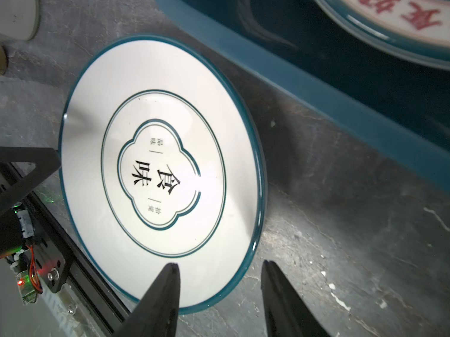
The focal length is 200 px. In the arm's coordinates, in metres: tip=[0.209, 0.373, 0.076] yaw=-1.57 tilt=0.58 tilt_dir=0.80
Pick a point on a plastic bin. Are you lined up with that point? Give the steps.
Plastic bin: at (432, 117)
Spot straight below the gripper: (241, 237)
Gap right in the picture ≈ 0.095 m
Gap up in the picture ≈ 0.068 m
Picture right, in the arm's axes = (cos(yaw), sin(yaw)) = (cos(-1.57), sin(-1.57)) = (0.001, -1.000)
Picture up, in the arm's axes = (-sin(yaw), cos(yaw)) = (1.000, 0.001)
Move = gap right · picture right + gap up · picture up = 0.095 · (0.001, -1.000) + 0.068 · (1.000, 0.001) = (0.068, -0.095) m
Target = tip + move = (0.209, 0.373) + (0.068, -0.095) = (0.277, 0.278) m
Length of the move = √(0.068² + (-0.095)²) = 0.117 m
Lined up (within 0.02 m)? 0.117 ≥ 0.02, so no
